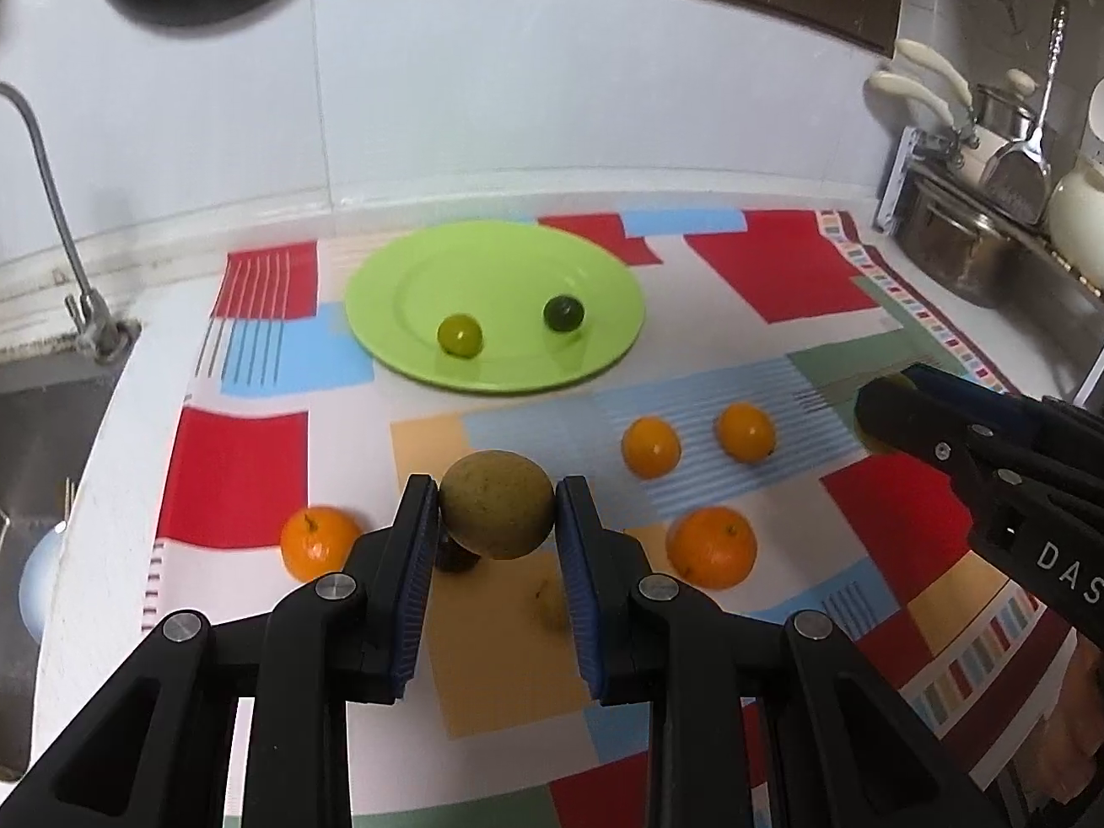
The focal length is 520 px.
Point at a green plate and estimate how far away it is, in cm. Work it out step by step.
Pixel: (417, 267)
Endpoints: (344, 307), (644, 307)
Size in the image = 644 - 344 = 300 px
True size ≈ 21.5 cm
Distance = focal length × true size / size in the image = 520 × 21.5 / 300 = 37.3 cm
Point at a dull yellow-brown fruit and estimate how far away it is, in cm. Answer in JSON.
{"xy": [497, 504], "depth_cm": 11.1}
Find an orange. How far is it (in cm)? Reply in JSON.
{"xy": [319, 543], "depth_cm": 20.0}
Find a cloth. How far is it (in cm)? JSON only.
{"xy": [780, 276], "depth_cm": 45.0}
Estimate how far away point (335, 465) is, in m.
0.272
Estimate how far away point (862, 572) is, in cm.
21.4
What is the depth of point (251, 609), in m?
0.200
